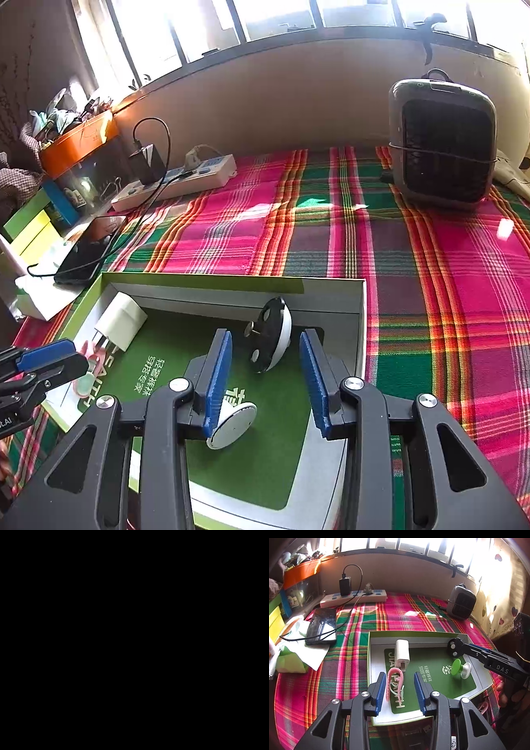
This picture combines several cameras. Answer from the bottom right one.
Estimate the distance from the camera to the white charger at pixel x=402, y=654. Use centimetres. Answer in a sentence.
Relative to the camera, the white charger at pixel x=402, y=654 sits at a depth of 15 centimeters.
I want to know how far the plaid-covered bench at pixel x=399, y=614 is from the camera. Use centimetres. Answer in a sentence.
The z-distance from the camera to the plaid-covered bench at pixel x=399, y=614 is 29 centimeters.
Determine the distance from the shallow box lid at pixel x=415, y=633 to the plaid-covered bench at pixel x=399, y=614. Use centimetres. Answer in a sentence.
A straight line from the shallow box lid at pixel x=415, y=633 to the plaid-covered bench at pixel x=399, y=614 would be 12 centimeters long.
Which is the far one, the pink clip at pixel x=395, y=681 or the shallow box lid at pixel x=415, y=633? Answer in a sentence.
Ranking the pink clip at pixel x=395, y=681 and the shallow box lid at pixel x=415, y=633 by depth, the farther comes out as the shallow box lid.
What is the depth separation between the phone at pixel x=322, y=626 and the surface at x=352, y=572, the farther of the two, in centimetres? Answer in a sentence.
Along the optical axis, the surface at x=352, y=572 is offset behind the phone at pixel x=322, y=626 by 15 centimeters.
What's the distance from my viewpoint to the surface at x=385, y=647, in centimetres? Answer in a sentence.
The camera sees the surface at x=385, y=647 at a depth of 19 centimeters.
